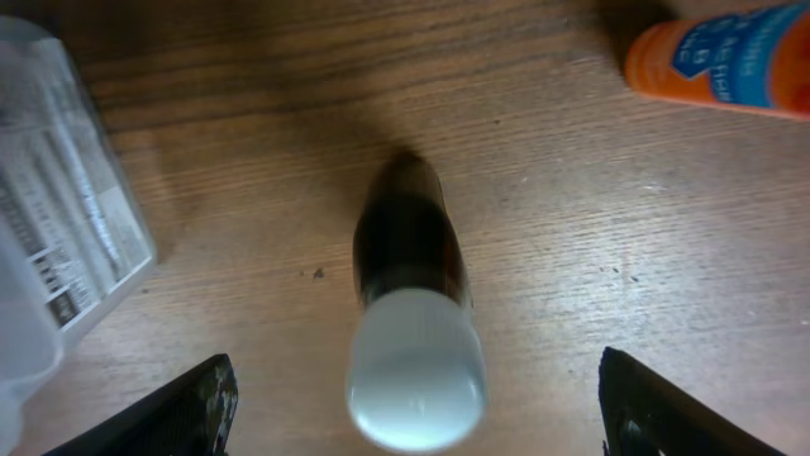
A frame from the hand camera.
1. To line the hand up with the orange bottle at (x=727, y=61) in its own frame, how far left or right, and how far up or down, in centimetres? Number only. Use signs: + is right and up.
(+8.7, +6.6)
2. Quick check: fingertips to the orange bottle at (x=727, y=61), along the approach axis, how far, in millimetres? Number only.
46
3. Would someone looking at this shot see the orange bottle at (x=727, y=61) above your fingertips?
yes
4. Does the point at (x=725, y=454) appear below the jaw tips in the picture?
yes
